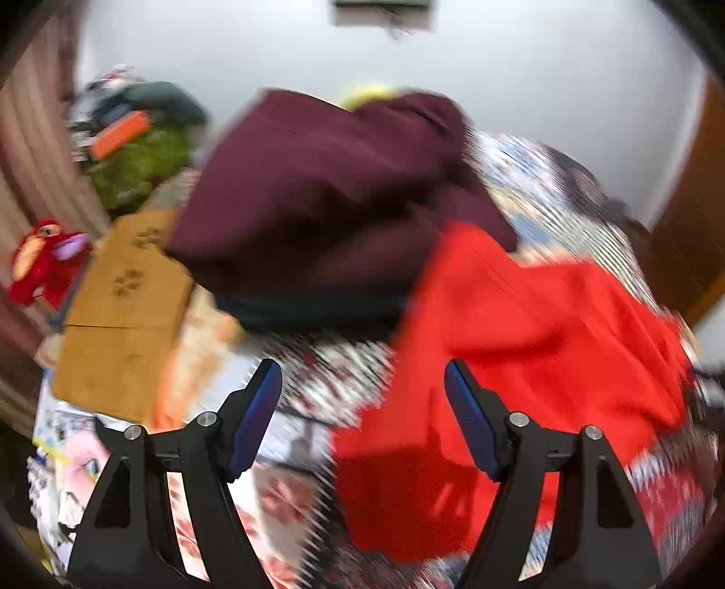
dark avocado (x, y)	Not in view.
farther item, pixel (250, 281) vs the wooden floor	Not in this picture.
